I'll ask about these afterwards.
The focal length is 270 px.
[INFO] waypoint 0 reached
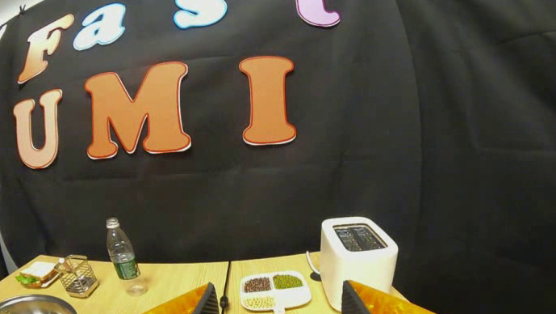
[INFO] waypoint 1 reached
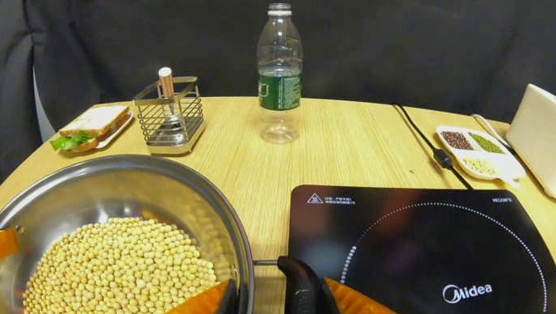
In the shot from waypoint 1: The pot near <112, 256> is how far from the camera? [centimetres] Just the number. 18.4
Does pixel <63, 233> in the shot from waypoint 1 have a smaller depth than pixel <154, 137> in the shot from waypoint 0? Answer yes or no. yes
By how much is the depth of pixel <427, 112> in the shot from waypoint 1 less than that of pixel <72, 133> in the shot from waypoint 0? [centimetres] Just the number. 16.8
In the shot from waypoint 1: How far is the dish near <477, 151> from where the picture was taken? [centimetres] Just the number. 35.6
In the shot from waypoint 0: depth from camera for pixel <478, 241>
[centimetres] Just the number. 61.3
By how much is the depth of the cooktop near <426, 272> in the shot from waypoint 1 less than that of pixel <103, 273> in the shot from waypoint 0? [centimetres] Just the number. 44.2
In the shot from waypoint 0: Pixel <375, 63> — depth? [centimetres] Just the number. 84.0
